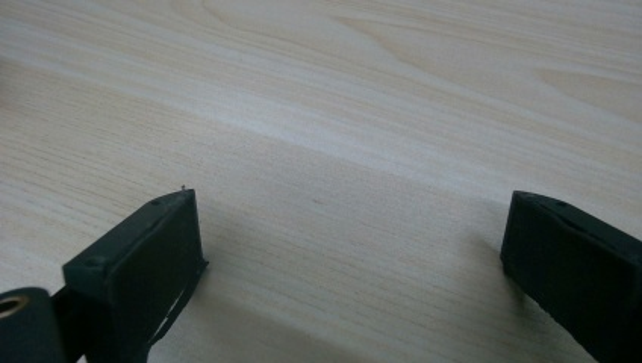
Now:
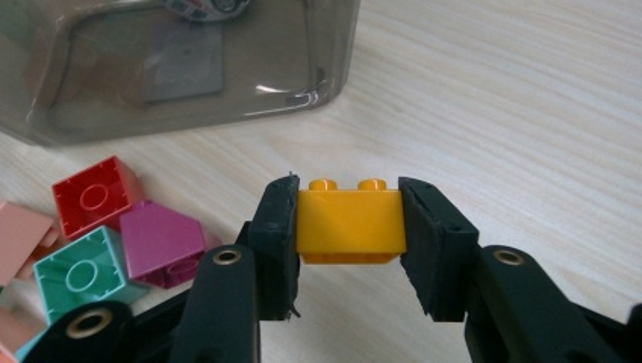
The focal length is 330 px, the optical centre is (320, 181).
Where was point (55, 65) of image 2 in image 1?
out of view
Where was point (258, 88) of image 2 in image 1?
out of view
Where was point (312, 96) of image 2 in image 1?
out of view
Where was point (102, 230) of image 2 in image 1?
out of view
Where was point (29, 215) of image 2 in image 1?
out of view
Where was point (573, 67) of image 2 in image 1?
out of view
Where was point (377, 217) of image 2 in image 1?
out of view
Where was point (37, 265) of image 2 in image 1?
out of view
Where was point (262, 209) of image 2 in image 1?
on the gripper
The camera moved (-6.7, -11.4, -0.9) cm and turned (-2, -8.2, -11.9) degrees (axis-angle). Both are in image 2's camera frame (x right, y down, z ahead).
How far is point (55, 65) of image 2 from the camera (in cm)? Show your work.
Same point in image 1: out of view, so can't triangulate
Depth by eye ≈ 22.3 cm
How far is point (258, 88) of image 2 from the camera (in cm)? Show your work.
Same point in image 1: out of view, so can't triangulate
Depth by eye ≈ 20.5 cm
